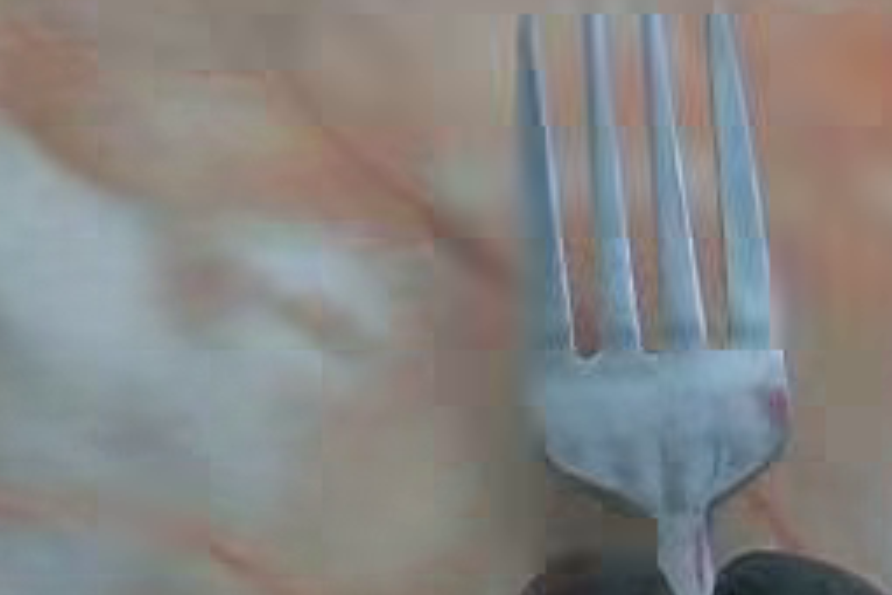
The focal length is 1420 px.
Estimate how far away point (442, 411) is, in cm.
13.9
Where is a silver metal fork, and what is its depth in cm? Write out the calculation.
Position in the image: (666, 428)
Edges: (531, 355), (772, 344)
Apparent size = sqrt((772 - 531)**2 + (355 - 344)**2) = 241 px
Real size ~ 2.4 cm
Depth = focal length * real size / apparent size = 1420 * 2.4 / 241 = 14.1 cm
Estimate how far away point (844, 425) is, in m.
0.13
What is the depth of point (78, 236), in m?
0.16
